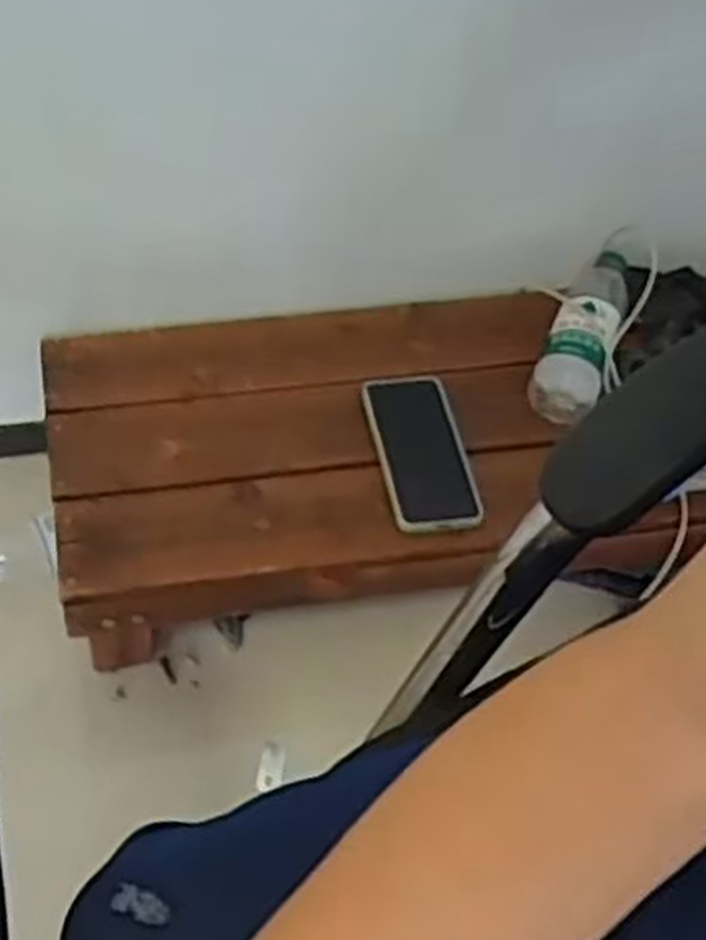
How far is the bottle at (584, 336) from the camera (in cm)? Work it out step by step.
Edge pixels: (615, 249), (552, 424)
Real size ≈ 18.6 cm
Apparent size = sqrt((615 - 552)^2 + (424 - 249)^2) = 186 px
Focal length ≈ 1030 px
Distance = focal length * real size / apparent size = 1030 * 18.6 / 186 = 103.0 cm
